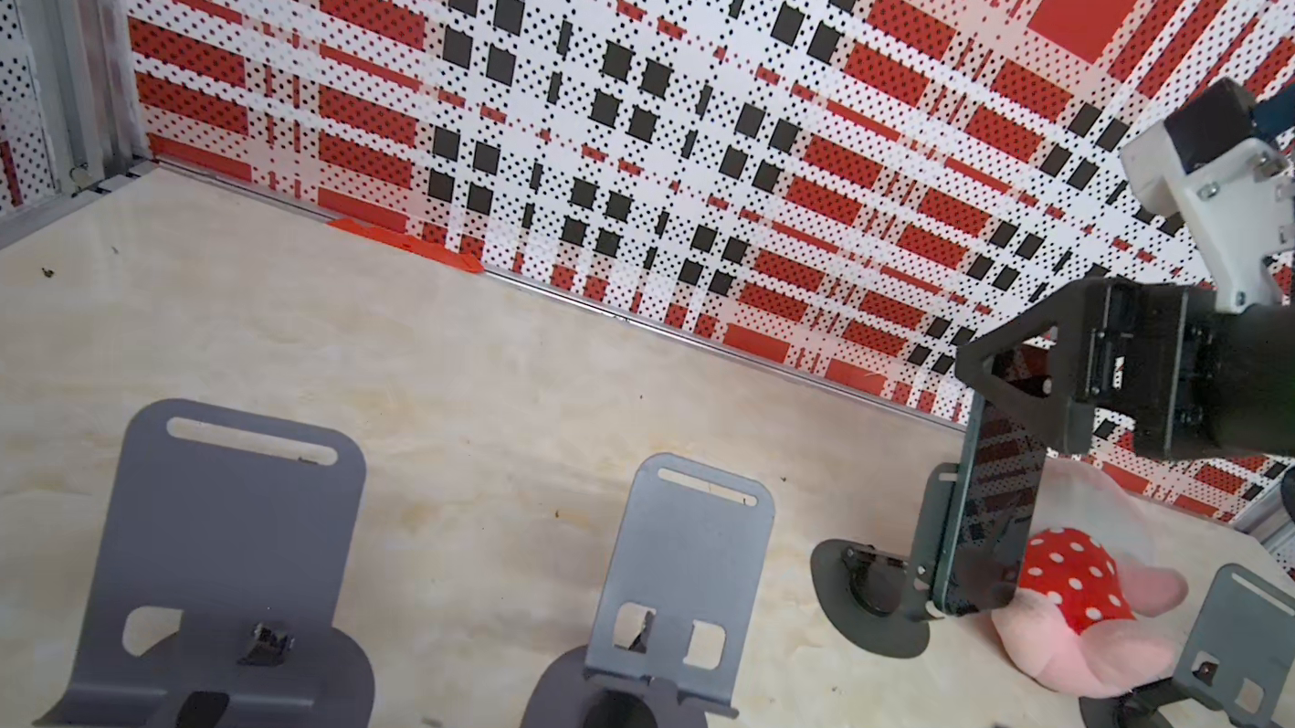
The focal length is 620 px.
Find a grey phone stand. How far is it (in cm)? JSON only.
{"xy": [223, 724], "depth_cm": 17.6}
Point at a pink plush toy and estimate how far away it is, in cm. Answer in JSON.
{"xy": [1075, 637], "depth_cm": 37.1}
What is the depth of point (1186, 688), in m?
0.355
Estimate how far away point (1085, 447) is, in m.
0.263
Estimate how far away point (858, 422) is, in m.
0.560
